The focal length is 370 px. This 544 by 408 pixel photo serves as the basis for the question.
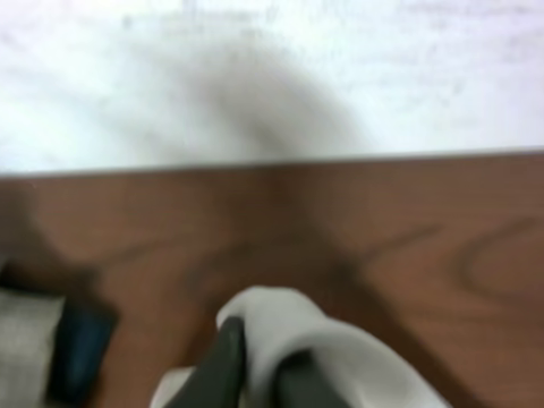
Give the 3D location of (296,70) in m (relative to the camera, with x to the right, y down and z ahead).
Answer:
(0.015, -0.083, 0.229)

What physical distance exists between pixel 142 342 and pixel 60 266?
89 millimetres

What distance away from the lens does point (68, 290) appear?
0.871 feet

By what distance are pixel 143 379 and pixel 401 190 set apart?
24.4 cm

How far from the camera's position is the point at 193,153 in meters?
0.301

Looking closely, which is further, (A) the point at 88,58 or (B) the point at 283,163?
(B) the point at 283,163

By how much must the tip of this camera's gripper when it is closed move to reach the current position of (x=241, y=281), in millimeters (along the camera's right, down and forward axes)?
(-18, 24, 179)

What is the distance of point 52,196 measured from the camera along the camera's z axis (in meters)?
0.300

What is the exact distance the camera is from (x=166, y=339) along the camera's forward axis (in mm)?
254

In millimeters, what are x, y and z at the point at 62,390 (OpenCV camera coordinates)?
(-124, 111, 211)

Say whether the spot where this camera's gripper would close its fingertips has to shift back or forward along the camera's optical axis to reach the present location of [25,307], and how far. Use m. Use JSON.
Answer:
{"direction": "forward", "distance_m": 0.107}

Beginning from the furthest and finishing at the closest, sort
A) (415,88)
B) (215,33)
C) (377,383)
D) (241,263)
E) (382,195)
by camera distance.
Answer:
1. (382,195)
2. (241,263)
3. (415,88)
4. (215,33)
5. (377,383)

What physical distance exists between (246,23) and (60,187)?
0.703ft

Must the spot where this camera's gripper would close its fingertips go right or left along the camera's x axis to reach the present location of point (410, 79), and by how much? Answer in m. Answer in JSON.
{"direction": "right", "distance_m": 0.095}

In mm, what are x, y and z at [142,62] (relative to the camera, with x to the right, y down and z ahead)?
(-77, -84, 215)

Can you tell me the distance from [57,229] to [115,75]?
0.463 ft

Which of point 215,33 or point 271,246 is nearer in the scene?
point 215,33

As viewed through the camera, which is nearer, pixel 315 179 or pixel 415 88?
pixel 415 88

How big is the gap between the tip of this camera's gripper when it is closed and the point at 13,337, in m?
0.170

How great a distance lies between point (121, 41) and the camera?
201mm

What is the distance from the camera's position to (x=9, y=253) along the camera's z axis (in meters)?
0.277

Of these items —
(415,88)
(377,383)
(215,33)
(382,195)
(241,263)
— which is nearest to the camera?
(377,383)

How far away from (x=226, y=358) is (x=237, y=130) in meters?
0.226

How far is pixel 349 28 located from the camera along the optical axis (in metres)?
0.206

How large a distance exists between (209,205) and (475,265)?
0.213 metres

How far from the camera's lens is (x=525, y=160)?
0.331 m

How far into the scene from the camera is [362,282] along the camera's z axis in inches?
10.91
